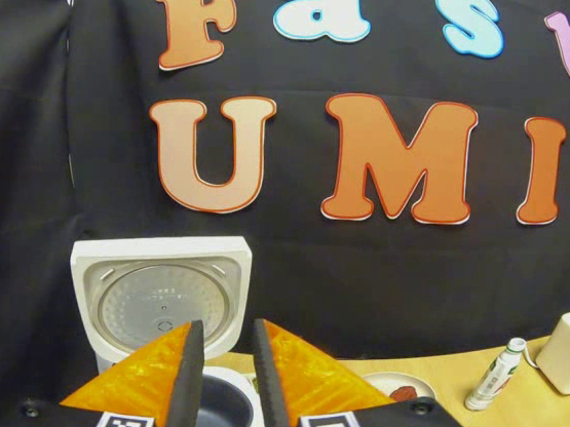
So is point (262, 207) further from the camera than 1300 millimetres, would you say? no
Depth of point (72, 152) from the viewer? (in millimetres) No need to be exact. 813 millimetres
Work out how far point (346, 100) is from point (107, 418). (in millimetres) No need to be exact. 722 millimetres
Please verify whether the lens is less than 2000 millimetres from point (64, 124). yes
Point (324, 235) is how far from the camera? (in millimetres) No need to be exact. 739 millimetres
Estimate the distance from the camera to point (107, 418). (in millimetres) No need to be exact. 59 millimetres
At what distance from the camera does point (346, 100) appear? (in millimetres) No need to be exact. 671 millimetres
